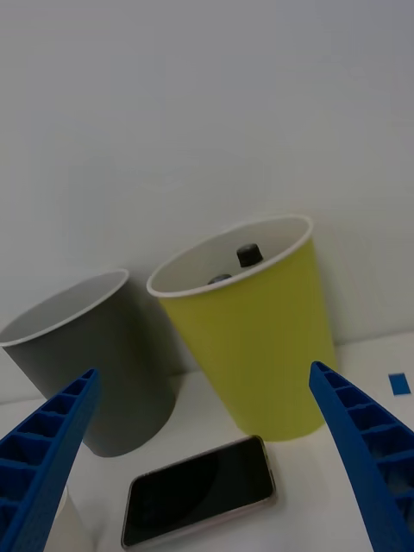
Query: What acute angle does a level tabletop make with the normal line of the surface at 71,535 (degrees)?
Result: 9 degrees
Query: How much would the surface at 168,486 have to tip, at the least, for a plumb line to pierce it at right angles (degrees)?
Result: 2 degrees
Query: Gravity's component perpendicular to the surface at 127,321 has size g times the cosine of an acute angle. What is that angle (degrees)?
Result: 81 degrees
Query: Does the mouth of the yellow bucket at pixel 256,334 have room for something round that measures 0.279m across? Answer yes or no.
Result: no
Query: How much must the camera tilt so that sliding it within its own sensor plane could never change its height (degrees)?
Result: 72 degrees
